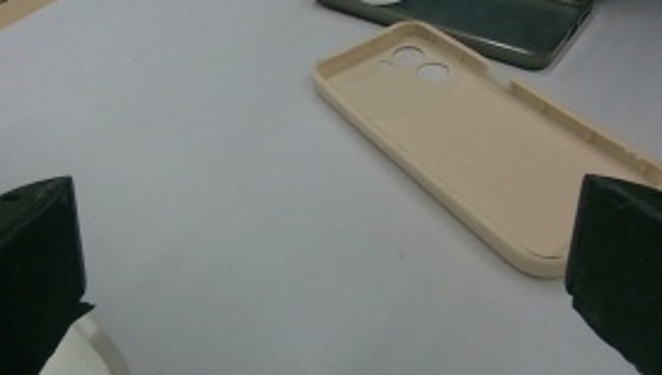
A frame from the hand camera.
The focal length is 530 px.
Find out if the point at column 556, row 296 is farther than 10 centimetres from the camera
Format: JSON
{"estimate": true}
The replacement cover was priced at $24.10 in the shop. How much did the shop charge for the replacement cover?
The replacement cover was priced at $24.10.
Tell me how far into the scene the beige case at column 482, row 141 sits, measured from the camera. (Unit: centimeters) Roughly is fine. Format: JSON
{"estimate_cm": 27}
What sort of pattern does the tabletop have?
None, it's plain
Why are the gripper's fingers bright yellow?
They aren't yellow; the gripper's fingers are very dark, almost black.
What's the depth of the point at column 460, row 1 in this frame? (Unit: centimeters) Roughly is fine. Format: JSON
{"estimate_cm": 35}
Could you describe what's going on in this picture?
A phone case lies open side up on a plain, pale surface, with a dark object behind it at the top. Two dark gripper fingers reach in from the left and right edges. Part of a whitish object shows at the lower left.
